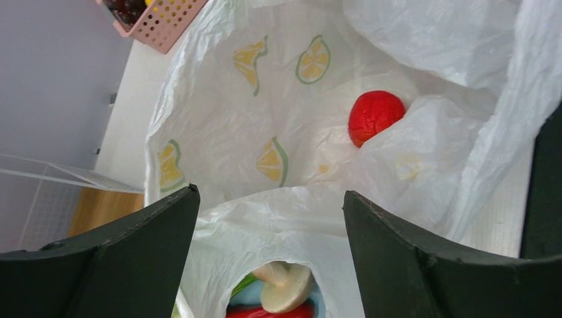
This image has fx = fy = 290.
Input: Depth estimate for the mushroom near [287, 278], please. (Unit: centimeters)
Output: 31.6 centimeters.
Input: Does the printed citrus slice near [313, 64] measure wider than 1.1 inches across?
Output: Yes.
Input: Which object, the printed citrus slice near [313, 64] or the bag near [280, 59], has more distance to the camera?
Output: The printed citrus slice.
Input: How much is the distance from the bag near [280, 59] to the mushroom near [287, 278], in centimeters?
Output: 24.9 centimeters.
